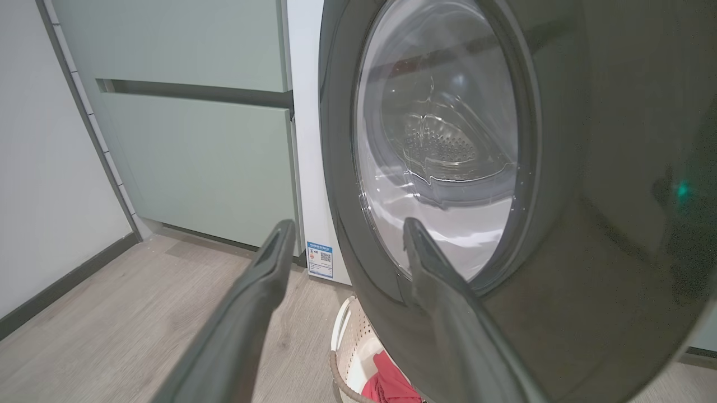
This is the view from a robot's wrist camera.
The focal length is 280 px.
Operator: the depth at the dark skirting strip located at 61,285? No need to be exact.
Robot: Looks like 70 cm.
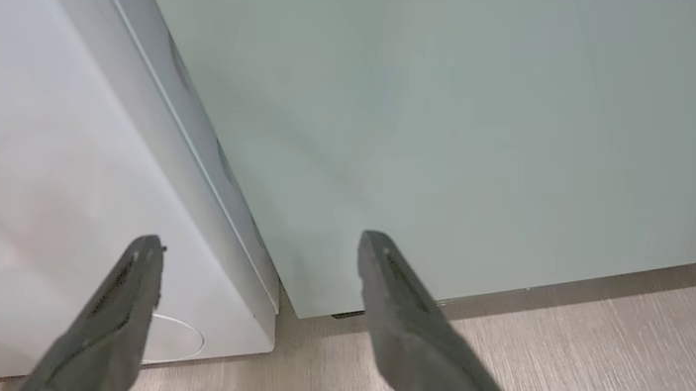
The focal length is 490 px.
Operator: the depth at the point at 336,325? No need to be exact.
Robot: Looks like 52 cm.
